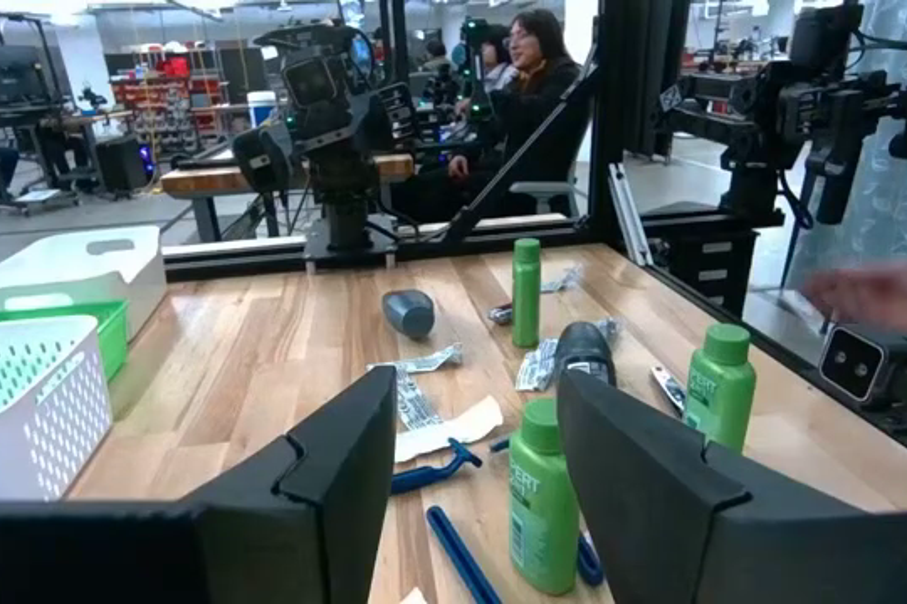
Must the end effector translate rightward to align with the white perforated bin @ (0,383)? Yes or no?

No

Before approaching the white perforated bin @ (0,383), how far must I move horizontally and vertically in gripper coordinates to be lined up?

Left 33.5 cm and down 13.6 cm

